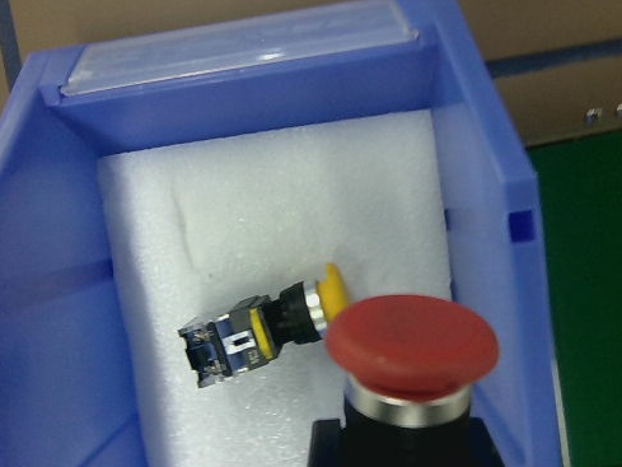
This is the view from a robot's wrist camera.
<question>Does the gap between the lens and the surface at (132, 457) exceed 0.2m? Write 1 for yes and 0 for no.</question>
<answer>1</answer>
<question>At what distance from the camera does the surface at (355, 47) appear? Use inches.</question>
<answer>around 10.1in</answer>
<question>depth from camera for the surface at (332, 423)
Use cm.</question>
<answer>around 14.7cm</answer>
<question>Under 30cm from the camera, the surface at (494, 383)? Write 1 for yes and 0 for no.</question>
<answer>1</answer>
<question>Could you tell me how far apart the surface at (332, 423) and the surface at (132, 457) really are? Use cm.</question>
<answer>around 19.1cm</answer>
